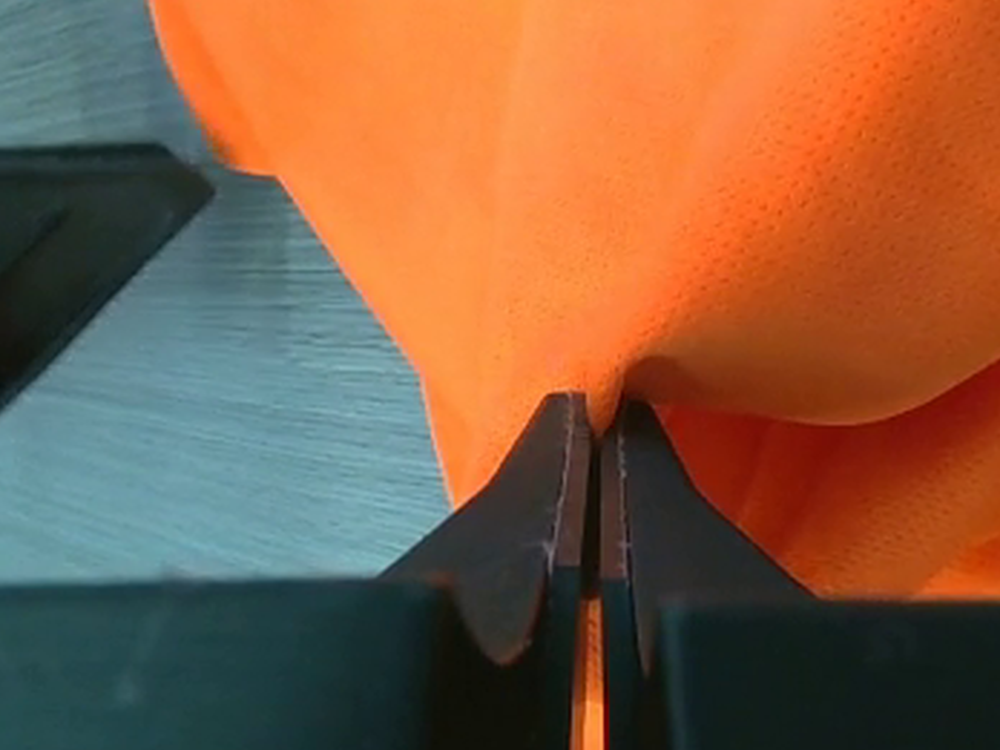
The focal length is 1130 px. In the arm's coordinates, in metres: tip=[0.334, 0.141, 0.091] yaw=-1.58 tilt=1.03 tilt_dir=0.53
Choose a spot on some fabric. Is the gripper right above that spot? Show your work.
Fabric: at (906, 33)
Where the gripper would land: (875, 371)
Gap right in the image: about 0.043 m
Gap up in the image: about 0.046 m
Image right, in the arm's axes = (cos(yaw), sin(yaw)) = (cos(-1.58), sin(-1.58)) = (-0.009, -1.000)
Image up, in the arm's axes = (-sin(yaw), cos(yaw)) = (1.000, -0.009)
Move = gap right * image right + gap up * image up = 0.043 * (-0.009, -1.000) + 0.046 * (1.000, -0.009) = (0.046, -0.043) m
Target = tip + move = (0.334, 0.141) + (0.046, -0.043) = (0.380, 0.098) m
Length of the move = sqrt(0.046^2 + (-0.043)^2) = 0.063 m
Lined up (within 0.02 m)? 0.063 >= 0.02, so no
